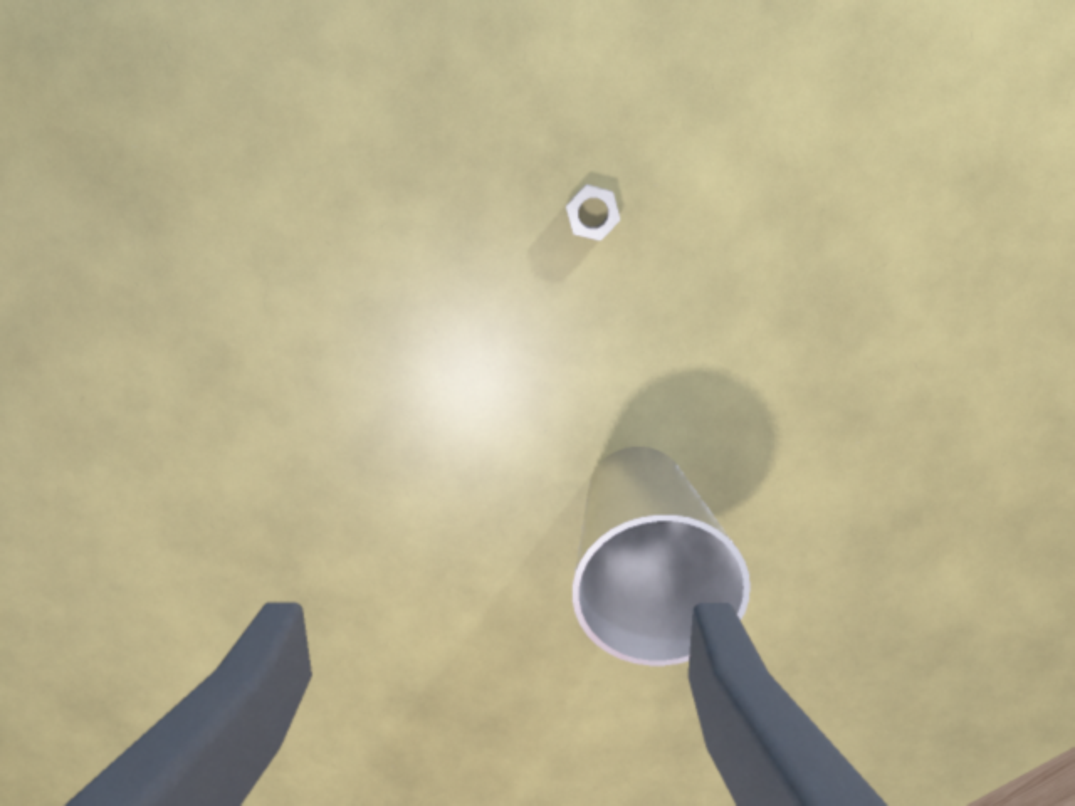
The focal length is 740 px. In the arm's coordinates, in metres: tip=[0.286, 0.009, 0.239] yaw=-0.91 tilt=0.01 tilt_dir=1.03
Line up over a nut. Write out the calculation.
Nut: at (605, 224)
Spot straight below the gripper: (533, 306)
Error right in the image ≈ 0.039 m
Error up in the image ≈ 0.048 m
Image right, in the arm's axes = (cos(yaw), sin(yaw)) = (cos(-0.91), sin(-0.91)) = (0.614, -0.790)
Image up, in the arm's axes = (-sin(yaw), cos(yaw)) = (0.790, 0.614)
Move = error right · image right + error up · image up = 0.039 · (0.614, -0.790) + 0.048 · (0.790, 0.614) = (0.062, -0.001) m
New position = tip + move = (0.286, 0.009) + (0.062, -0.001) = (0.348, 0.008) m
Distance to move = √(0.062² + (-0.001)²) = 0.062 m
Already lined up (within 0.02 m)? 0.062 ≥ 0.02, so no
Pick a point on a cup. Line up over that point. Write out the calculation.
Cup: at (650, 560)
Spot straight below the gripper: (533, 306)
Error right in the image ≈ 0.070 m
Error up in the image ≈ -0.147 m
Image right, in the arm's axes = (cos(yaw), sin(yaw)) = (cos(-0.91), sin(-0.91)) = (0.614, -0.790)
Image up, in the arm's axes = (-sin(yaw), cos(yaw)) = (0.790, 0.614)
Move = error right · image right + error up · image up = 0.070 · (0.614, -0.790) + (-0.147) · (0.790, 0.614) = (-0.073, -0.146) m
New position = tip + move = (0.286, 0.009) + (-0.073, -0.146) = (0.213, -0.137) m
Distance to move = √((-0.073)² + (-0.146)²) = 0.163 m
Already lined up (within 0.02 m)? 0.163 ≥ 0.02, so no
